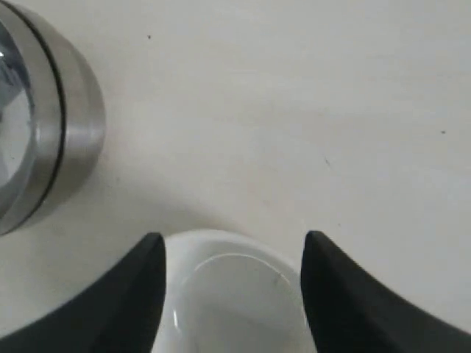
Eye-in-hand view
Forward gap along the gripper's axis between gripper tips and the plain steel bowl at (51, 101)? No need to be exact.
8 cm or so.
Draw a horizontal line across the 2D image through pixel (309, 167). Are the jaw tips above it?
No.
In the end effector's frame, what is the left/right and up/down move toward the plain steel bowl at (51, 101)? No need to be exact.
Move 9 cm left and 4 cm up.
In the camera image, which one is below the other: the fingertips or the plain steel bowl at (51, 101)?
The fingertips appear below the plain steel bowl at (51, 101) in the camera image.
